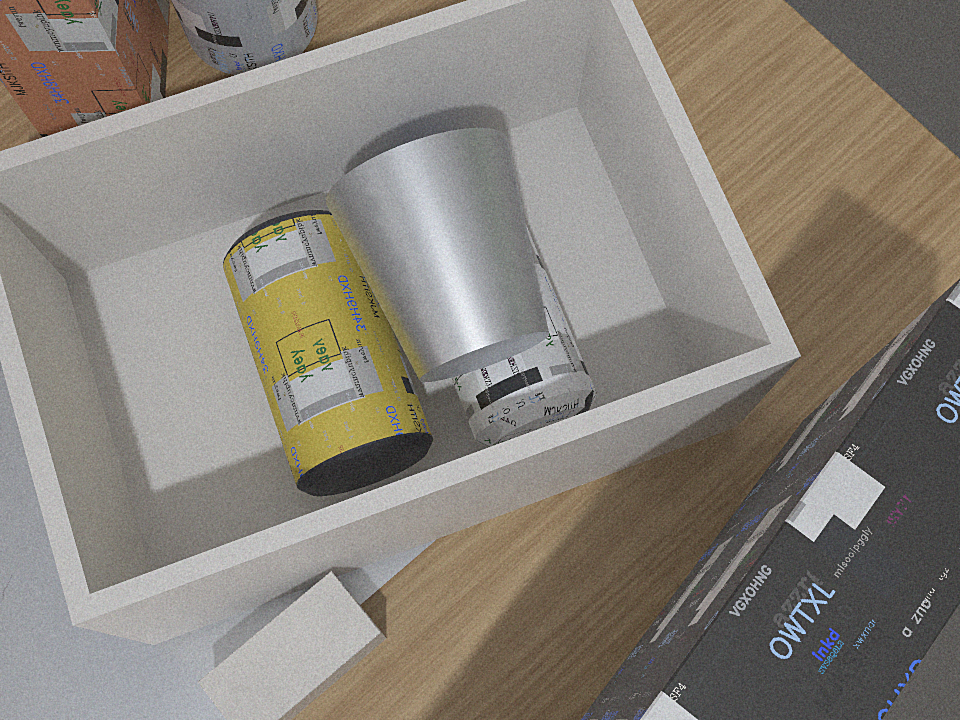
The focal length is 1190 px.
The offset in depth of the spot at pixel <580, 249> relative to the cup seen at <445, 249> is 13.9 cm.
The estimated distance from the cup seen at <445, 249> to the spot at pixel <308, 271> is 9.1 cm.
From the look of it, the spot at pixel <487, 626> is 56.5 cm from the camera.
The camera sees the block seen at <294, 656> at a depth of 52.2 cm.
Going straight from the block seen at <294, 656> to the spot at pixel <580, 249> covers 24.8 cm.
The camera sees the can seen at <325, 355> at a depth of 53.1 cm.
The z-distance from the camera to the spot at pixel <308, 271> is 54.2 cm.
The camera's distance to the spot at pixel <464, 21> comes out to 52.3 cm.
